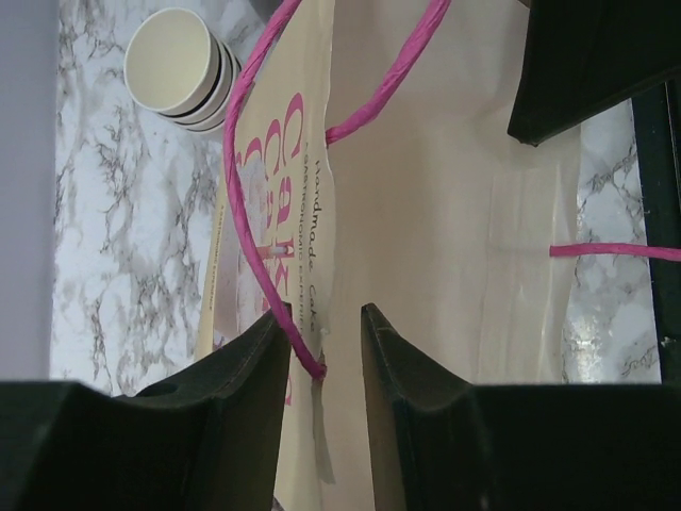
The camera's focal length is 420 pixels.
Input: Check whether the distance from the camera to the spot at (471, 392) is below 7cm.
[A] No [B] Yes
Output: B
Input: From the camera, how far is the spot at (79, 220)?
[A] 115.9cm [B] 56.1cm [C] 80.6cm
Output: B
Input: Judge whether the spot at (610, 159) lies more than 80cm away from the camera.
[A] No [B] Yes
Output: A
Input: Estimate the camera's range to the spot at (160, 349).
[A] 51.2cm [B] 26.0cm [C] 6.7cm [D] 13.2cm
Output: A
